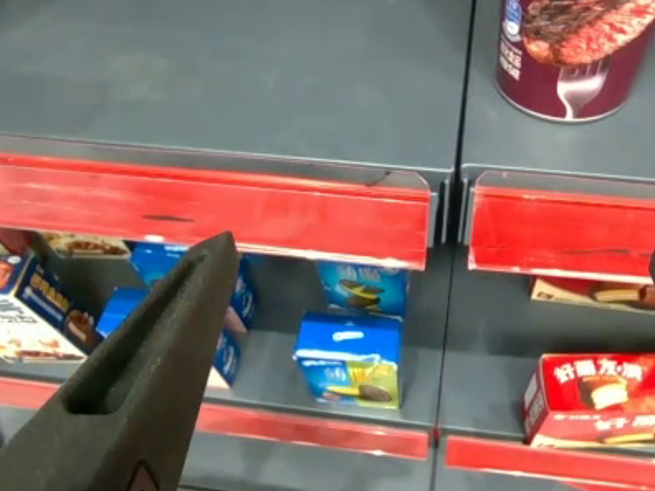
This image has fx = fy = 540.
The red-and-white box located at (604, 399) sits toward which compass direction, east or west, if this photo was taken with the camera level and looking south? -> west
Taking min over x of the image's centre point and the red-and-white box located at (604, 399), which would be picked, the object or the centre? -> the centre
